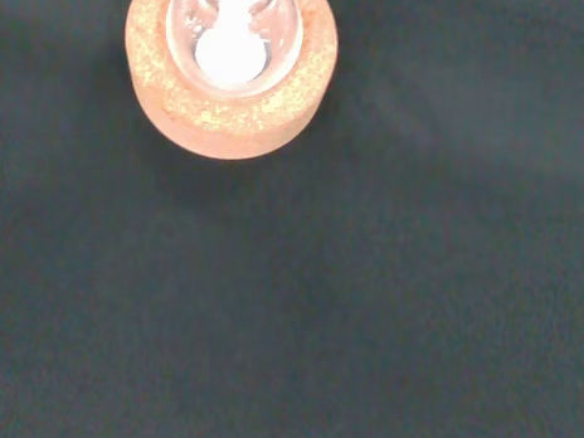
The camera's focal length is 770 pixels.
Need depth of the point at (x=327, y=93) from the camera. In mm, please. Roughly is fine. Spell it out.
Three hundred fifteen millimetres
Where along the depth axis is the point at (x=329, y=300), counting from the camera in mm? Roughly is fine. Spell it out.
Two hundred ninety-five millimetres
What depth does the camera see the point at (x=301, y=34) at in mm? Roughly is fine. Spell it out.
Two hundred eighty-seven millimetres
